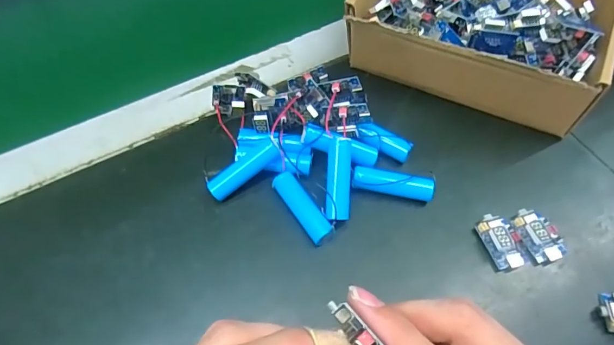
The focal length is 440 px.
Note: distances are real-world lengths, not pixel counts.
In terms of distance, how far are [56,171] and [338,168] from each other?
192 mm

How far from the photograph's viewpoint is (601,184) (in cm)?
28.5

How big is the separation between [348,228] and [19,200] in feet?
0.709

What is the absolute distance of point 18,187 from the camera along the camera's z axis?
11.35 inches

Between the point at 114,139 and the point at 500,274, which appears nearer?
the point at 500,274

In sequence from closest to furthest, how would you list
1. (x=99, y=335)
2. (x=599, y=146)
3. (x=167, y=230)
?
1. (x=99, y=335)
2. (x=167, y=230)
3. (x=599, y=146)

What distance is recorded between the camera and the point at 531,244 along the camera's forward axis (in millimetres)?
260

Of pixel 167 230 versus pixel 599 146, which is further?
pixel 599 146

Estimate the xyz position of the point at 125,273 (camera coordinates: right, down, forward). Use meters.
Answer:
(-0.105, 0.059, 0.252)

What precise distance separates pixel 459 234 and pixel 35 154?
0.286m

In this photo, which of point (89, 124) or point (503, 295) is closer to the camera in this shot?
point (503, 295)

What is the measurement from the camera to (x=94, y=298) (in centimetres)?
24.5

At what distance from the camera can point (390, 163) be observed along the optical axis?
0.977 feet

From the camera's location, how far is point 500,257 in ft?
0.841

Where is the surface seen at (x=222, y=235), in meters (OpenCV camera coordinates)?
(-0.052, 0.039, 0.267)

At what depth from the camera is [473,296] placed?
9.84 inches

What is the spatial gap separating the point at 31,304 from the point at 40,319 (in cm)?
1.1

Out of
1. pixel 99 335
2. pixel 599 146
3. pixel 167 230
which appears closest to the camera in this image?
pixel 99 335

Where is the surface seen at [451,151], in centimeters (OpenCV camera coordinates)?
(10.0, -1.5, 30.3)

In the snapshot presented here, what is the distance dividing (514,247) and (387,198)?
7.8cm

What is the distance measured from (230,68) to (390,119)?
0.432 feet

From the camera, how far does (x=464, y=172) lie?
0.952 feet

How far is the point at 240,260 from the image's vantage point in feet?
0.856
